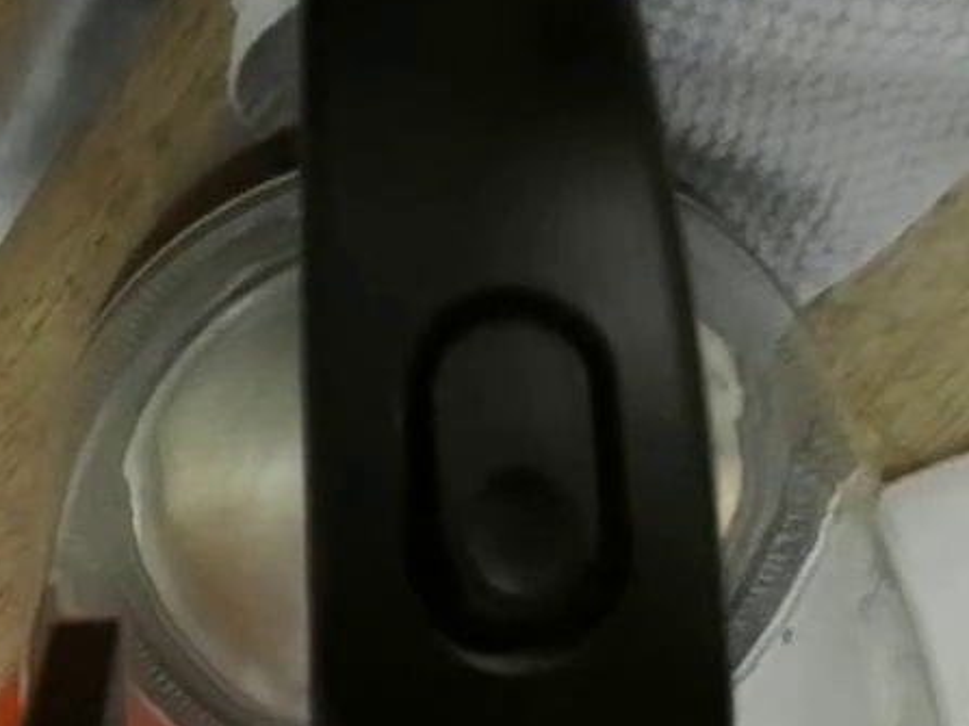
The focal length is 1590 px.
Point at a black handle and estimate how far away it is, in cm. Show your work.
Position in the image: (514, 215)
Edge pixels: (303, 412), (704, 392)
Apparent size = √((704 − 303)² + (412 − 392)²) = 401 px
Real size ≈ 3.5 cm
Distance from the camera = focal length × real size / apparent size = 1590 × 3.5 / 401 = 13.9 cm
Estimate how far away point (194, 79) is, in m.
0.293
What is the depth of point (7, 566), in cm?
36.5
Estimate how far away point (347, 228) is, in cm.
14.4
